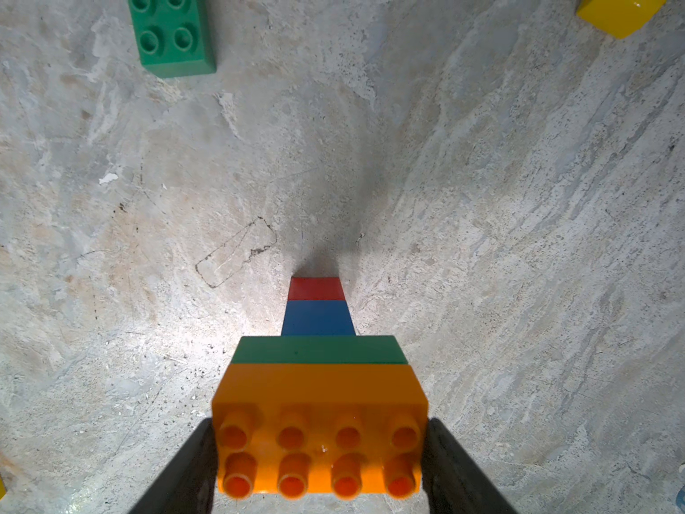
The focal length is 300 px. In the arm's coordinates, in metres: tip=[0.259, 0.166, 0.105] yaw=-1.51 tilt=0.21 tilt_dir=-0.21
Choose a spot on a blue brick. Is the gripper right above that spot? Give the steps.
Blue brick: at (314, 318)
Going straight down, the gripper lands at: (319, 437)
Error right in the image ≈ 0.001 m
Error up in the image ≈ 0.013 m
Image right, in the arm's axes = (cos(yaw), sin(yaw)) = (cos(-1.51), sin(-1.51)) = (0.061, -0.998)
Image up, in the arm's axes = (-sin(yaw), cos(yaw)) = (0.998, 0.061)
Move = error right · image right + error up · image up = 0.001 · (0.061, -0.998) + 0.013 · (0.998, 0.061) = (0.013, 0.000) m
Target = tip + move = (0.259, 0.166) + (0.013, 0.000) = (0.272, 0.166) m
Length of the move = √(0.013² + 0.000²) = 0.013 m
Lined up (within 0.02 m)? 0.013 < 0.02, so yes
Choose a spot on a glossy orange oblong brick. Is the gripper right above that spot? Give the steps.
Glossy orange oblong brick: at (323, 428)
Going straight down, the gripper lands at: (319, 437)
Error right in the image ≈ 0.000 m
Error up in the image ≈ 0.008 m
Image right, in the arm's axes = (cos(yaw), sin(yaw)) = (cos(-1.51), sin(-1.51)) = (0.061, -0.998)
Image up, in the arm's axes = (-sin(yaw), cos(yaw)) = (0.998, 0.061)
Move = error right · image right + error up · image up = 0.000 · (0.061, -0.998) + 0.008 · (0.998, 0.061) = (0.008, 0.000) m
Target = tip + move = (0.259, 0.166) + (0.008, 0.000) = (0.267, 0.166) m
Length of the move = √(0.008² + 0.000²) = 0.008 m
Lined up (within 0.02 m)? 0.008 < 0.02, so yes
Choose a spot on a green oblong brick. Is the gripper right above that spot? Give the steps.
Green oblong brick: at (260, 349)
Going straight down, the gripper lands at: (319, 437)
Error right in the image ≈ -0.020 m
Error up in the image ≈ 0.019 m
Image right, in the arm's axes = (cos(yaw), sin(yaw)) = (cos(-1.51), sin(-1.51)) = (0.061, -0.998)
Image up, in the arm's axes = (-sin(yaw), cos(yaw)) = (0.998, 0.061)
Move = error right · image right + error up · image up = -0.020 · (0.061, -0.998) + 0.019 · (0.998, 0.061) = (0.018, 0.021) m
Target = tip + move = (0.259, 0.166) + (0.018, 0.021) = (0.277, 0.187) m
Length of the move = √(0.018² + 0.021²) = 0.028 m
Lined up (within 0.02 m)? 0.028 ≥ 0.02, so no
